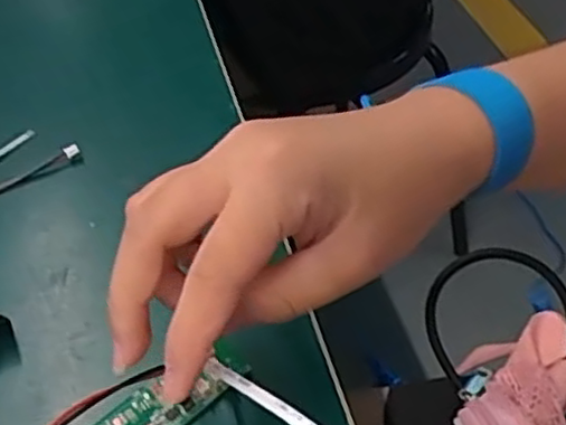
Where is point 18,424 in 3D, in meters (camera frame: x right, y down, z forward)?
(-0.102, 0.082, 0.293)

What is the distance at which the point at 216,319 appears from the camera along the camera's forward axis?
0.224 meters

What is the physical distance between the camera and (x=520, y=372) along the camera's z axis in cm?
41.0

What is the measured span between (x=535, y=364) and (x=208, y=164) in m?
0.247

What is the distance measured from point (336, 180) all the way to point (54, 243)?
18.1 centimetres

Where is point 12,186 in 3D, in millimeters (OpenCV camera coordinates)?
(-139, -14, 388)

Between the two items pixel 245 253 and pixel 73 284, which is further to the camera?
pixel 73 284

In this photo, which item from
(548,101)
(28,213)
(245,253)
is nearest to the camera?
(245,253)

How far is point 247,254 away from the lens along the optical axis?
0.728 ft

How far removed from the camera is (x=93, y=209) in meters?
0.375

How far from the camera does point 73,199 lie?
38.0 centimetres

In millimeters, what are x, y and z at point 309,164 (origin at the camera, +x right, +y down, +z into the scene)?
(8, -14, 228)

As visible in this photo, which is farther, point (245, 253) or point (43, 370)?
point (43, 370)

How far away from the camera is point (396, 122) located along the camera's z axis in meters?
0.260

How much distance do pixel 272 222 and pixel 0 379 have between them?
0.154 m

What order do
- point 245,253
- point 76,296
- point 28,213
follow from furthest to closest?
point 28,213, point 76,296, point 245,253

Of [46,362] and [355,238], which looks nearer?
[355,238]

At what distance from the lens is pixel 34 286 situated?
13.48 inches

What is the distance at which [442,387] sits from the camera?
45.6cm

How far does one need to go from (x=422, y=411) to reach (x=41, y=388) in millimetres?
225

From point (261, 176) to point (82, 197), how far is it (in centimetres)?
18.1

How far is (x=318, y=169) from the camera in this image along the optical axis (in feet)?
0.746

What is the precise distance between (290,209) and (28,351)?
15.5 centimetres
